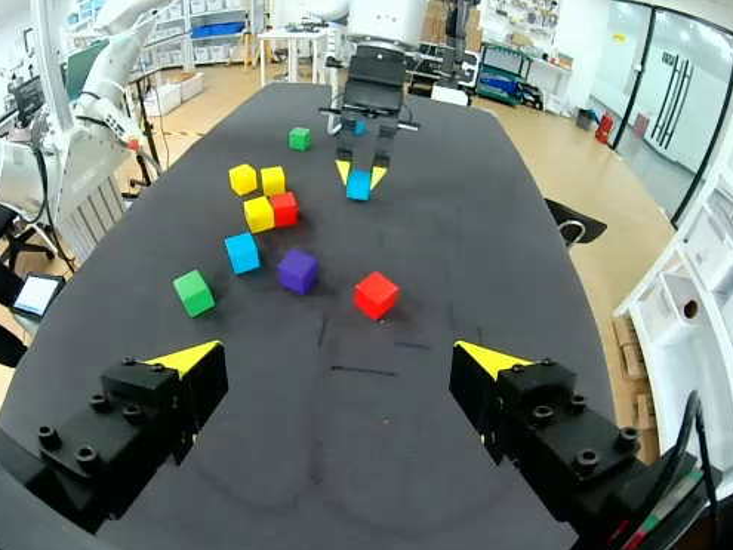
The breadth of the red cube @ (373, 294) is about 4.2 centimeters.
The picture puts the red cube @ (373, 294) at a depth of 29.1 centimeters.
